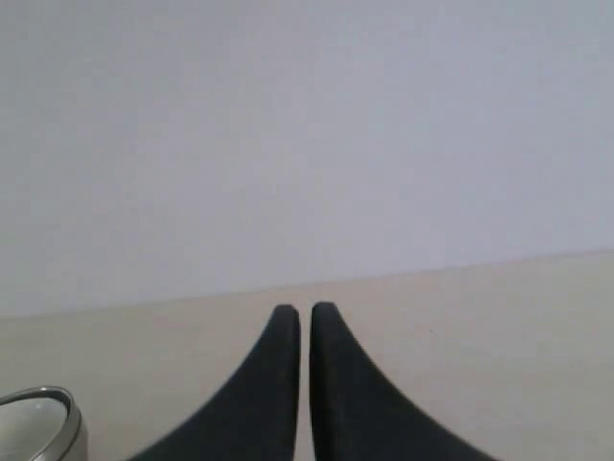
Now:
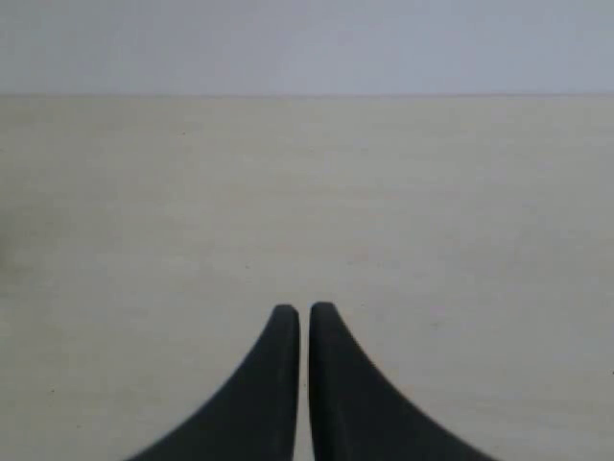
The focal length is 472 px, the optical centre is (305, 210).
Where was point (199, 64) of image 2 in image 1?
[270, 263]
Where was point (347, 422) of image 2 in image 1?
on the gripper
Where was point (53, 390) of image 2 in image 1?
out of view
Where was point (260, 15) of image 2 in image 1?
[320, 216]
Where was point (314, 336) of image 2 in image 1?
on the gripper
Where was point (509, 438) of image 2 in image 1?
out of view
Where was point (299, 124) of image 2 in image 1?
[368, 309]
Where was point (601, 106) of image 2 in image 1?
out of view
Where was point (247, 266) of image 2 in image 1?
out of view
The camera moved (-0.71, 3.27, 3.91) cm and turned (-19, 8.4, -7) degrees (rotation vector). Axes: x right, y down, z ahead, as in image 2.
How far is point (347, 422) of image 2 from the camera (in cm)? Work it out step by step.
Same point in image 1: it moves with the camera, so can't triangulate
Depth by eye ~ 6.9 cm
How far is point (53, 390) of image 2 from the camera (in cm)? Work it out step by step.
Same point in image 1: out of view, so can't triangulate
Depth by eye ~ 29.9 cm
